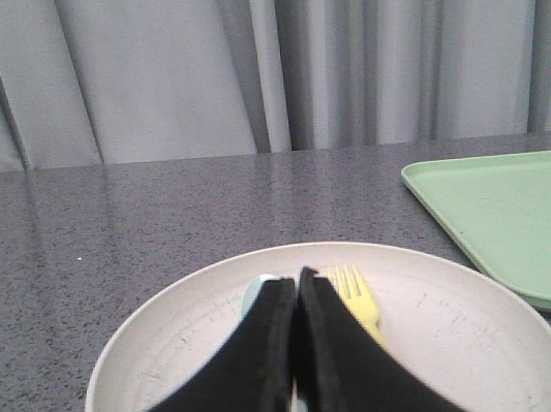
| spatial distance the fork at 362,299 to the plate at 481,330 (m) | 0.06 |
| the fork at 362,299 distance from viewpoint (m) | 0.29 |
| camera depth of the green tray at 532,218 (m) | 0.39 |
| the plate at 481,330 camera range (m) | 0.25 |
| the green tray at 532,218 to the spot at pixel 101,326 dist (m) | 0.32 |
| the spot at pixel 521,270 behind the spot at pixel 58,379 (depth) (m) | 0.06 |
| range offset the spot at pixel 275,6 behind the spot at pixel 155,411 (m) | 0.53 |
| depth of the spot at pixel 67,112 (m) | 0.62 |
